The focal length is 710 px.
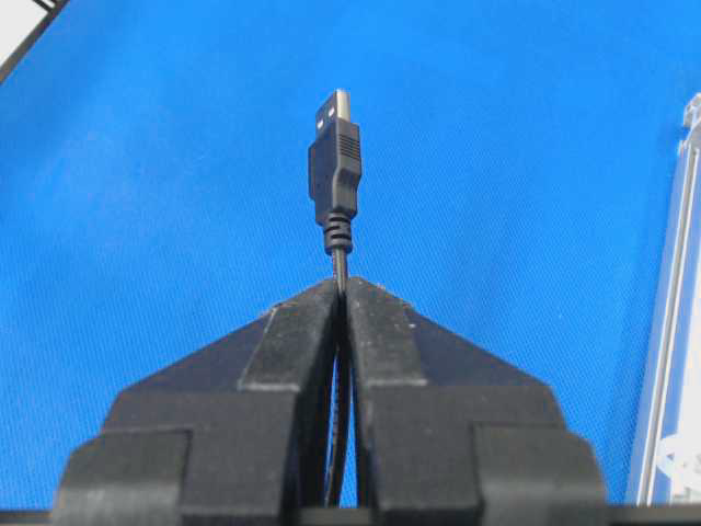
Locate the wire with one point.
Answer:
(333,160)

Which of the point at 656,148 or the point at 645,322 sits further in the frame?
the point at 656,148

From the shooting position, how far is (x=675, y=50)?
1.066ft

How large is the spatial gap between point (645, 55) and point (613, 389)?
0.164 metres

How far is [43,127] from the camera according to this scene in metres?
0.273

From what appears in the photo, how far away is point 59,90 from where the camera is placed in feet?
0.926

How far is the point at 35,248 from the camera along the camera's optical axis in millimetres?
250

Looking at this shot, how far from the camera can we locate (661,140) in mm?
299

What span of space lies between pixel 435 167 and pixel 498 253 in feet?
0.143

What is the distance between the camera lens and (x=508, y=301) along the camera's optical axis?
0.257 m

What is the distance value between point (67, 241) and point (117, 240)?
17 millimetres

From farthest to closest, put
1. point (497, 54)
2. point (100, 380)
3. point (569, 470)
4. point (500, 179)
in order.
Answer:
1. point (497, 54)
2. point (500, 179)
3. point (100, 380)
4. point (569, 470)

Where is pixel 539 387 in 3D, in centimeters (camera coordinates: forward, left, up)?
(9.5, -2.6, -1.5)

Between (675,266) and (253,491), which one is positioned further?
(675,266)

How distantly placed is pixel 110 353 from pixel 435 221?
0.412 ft

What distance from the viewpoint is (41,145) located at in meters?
0.270

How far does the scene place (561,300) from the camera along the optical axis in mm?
260

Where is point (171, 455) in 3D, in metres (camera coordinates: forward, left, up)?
(0.080, 0.020, -0.021)
